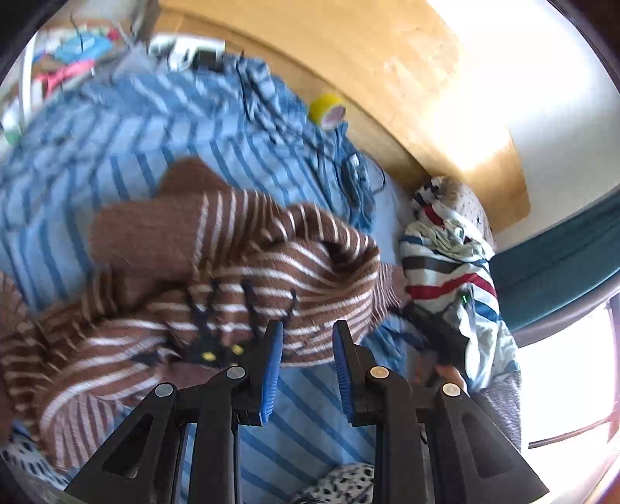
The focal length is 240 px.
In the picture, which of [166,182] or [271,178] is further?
[271,178]

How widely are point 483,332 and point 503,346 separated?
0.323 feet

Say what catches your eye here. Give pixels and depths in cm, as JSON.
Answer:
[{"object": "wooden headboard", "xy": [368, 78], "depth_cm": 40.8}, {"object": "yellow tape roll", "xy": [328, 111], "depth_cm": 44.6}, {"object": "blue striped bed sheet", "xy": [128, 132], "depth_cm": 21.4}]

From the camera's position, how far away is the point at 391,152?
0.596 m

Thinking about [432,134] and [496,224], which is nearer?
[432,134]

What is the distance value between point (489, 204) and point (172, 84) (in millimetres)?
1020

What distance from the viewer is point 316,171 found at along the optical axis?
1.466 feet

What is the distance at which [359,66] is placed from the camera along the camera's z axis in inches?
15.09

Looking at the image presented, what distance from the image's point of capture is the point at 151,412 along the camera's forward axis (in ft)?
0.170

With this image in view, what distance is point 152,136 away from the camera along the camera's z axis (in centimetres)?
24.2

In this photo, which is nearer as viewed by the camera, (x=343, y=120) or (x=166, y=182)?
(x=166, y=182)

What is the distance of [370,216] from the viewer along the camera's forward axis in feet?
1.646

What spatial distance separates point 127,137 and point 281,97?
0.302 meters

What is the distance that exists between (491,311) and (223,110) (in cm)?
71.9

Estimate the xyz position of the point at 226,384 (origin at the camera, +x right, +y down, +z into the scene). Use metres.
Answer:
(-0.028, 0.041, 0.071)

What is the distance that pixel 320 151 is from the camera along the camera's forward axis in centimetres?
45.6

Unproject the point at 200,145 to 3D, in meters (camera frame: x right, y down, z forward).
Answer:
(-0.158, -0.178, 0.297)

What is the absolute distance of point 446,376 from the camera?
0.255 meters
